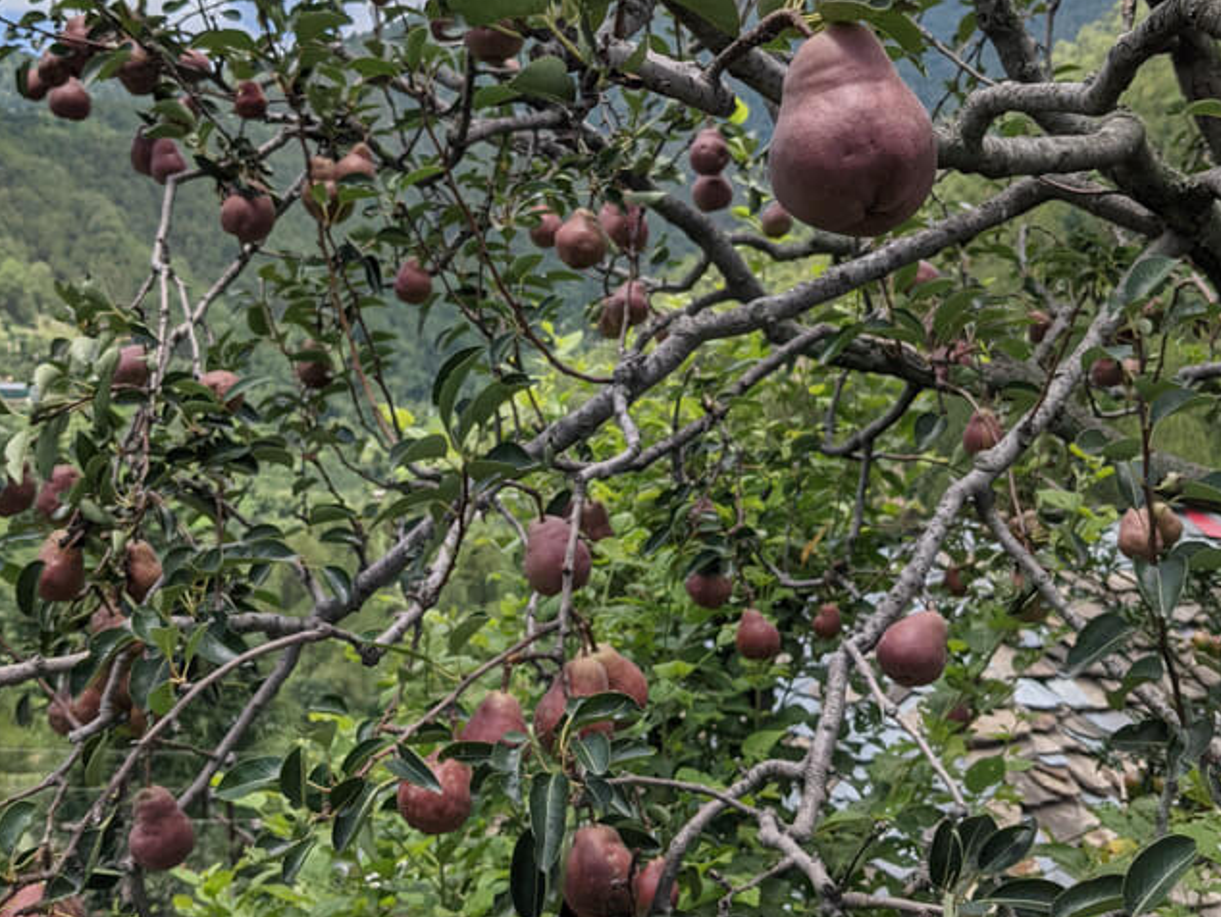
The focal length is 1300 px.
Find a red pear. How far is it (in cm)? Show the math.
Location: (850, 137)
Edges: (832, 27), (867, 234)
Apparent size = √((867 - 832)² + (234 - 27)²) = 210 px
True size ≈ 9.6 cm
Depth = focal length · true size / apparent size = 1300 · 9.6 / 210 = 59.4 cm
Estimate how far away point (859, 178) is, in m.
0.592
